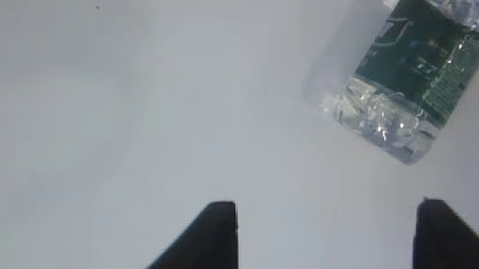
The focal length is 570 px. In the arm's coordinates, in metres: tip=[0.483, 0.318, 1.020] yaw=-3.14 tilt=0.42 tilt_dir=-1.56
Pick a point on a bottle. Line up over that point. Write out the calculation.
Bottle: pixel (410, 81)
Where the gripper would land: (322, 161)
Offset right in the picture ≈ 0.046 m
Offset up in the picture ≈ 0.048 m
Picture right, in the arm's axes = (cos(yaw), sin(yaw)) = (cos(-3.14), sin(-3.14)) = (-1.000, -0.002)
Picture up, in the arm's axes = (-sin(yaw), cos(yaw)) = (0.002, -1.000)
Move = offset right × picture right + offset up × picture up = 0.046 × (-1.000, -0.002) + 0.048 × (0.002, -1.000) = (-0.046, -0.048) m
Goal = tip + move = (0.483, 0.318) + (-0.046, -0.048) = (0.437, 0.270) m
Length of the move = √((-0.046)² + (-0.048)²) = 0.066 m
Lined up already (within 0.02 m)? 0.066 ≥ 0.02, so no
